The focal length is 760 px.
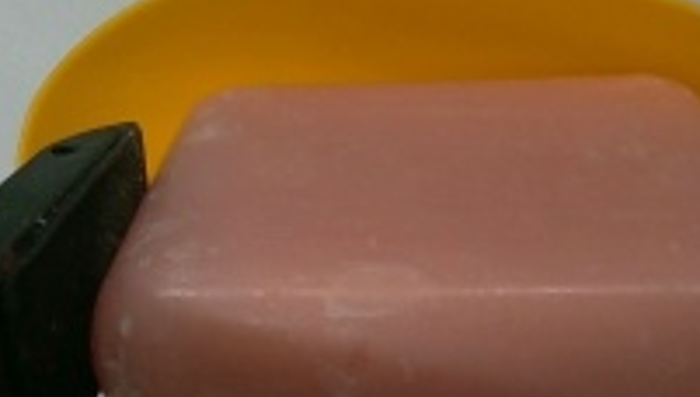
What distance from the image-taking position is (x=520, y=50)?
0.113 meters

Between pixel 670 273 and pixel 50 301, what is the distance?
5.7 centimetres

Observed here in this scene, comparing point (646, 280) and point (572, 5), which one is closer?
point (646, 280)

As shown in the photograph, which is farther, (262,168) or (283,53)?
(283,53)

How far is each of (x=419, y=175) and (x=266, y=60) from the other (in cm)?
3.7

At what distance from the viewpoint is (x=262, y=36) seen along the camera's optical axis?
11.6 cm

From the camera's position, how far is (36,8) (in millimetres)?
190

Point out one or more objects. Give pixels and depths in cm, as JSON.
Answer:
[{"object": "pink soap bar", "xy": [471, 269], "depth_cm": 6.9}, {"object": "yellow dish", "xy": [419, 8], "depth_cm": 11.5}]

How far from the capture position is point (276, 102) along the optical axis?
93 millimetres

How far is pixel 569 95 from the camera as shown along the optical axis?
0.090 meters

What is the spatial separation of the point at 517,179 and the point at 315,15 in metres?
0.053

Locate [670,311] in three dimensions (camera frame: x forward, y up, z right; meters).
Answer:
(0.066, -0.010, 0.028)

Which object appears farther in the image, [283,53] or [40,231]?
[283,53]

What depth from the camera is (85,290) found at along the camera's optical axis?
3.13 inches

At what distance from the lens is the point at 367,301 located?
0.069 metres

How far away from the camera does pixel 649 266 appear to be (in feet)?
0.224

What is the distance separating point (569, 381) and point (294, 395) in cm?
2.4

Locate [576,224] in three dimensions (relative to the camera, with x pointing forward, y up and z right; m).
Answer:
(0.073, -0.002, 0.022)
